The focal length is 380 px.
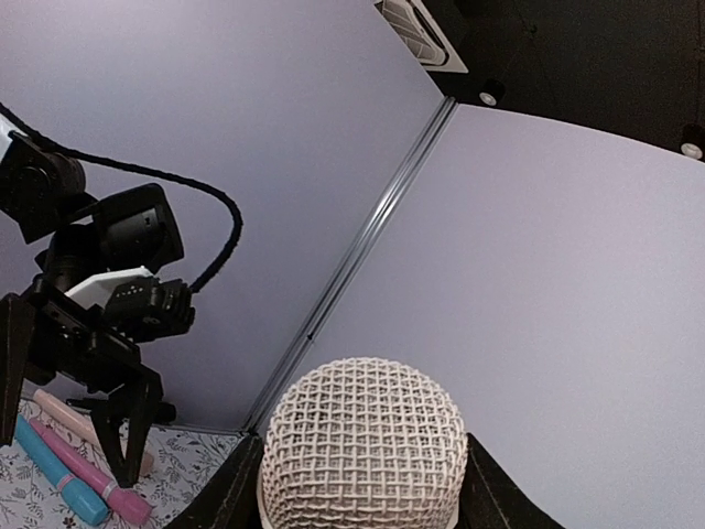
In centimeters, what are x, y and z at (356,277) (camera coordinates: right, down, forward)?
(0.6, 3.2, 83.9)

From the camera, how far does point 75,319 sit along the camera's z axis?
0.192 m

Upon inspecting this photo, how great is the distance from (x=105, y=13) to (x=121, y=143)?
20.6cm

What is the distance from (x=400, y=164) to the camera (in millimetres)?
841

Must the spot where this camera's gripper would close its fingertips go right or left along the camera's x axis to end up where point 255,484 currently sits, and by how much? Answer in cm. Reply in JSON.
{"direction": "left", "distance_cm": 2.4}

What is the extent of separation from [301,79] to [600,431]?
0.760 metres

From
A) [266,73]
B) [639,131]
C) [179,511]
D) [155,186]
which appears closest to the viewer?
[155,186]

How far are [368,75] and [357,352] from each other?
566 millimetres

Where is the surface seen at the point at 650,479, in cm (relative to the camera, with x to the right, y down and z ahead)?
(42.2, 30.9, 35.4)

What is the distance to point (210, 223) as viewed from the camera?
2.050ft

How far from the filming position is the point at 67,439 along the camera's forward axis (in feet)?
1.413

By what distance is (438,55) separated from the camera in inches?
96.72

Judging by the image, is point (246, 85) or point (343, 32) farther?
point (343, 32)

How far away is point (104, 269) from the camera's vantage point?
257 mm

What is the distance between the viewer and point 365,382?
0.260 ft

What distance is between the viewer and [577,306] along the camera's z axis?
524 millimetres

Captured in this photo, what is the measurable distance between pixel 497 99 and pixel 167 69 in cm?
262.7

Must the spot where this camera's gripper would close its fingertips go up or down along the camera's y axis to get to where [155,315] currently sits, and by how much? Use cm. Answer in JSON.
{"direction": "up", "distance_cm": 2.3}

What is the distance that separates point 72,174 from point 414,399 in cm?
30.9

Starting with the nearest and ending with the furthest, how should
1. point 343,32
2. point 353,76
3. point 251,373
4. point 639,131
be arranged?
1. point 343,32
2. point 353,76
3. point 251,373
4. point 639,131

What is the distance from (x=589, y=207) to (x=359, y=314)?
0.506m

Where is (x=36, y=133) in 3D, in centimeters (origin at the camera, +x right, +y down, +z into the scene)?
(-26.6, -10.8, 22.4)

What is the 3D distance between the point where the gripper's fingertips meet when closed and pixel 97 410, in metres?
0.244

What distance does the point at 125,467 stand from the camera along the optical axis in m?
0.189

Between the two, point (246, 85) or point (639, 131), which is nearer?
point (246, 85)

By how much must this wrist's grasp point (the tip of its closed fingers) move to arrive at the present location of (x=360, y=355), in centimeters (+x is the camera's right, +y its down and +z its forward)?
(1.3, 13.7, 66.0)

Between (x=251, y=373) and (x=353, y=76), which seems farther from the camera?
(x=251, y=373)
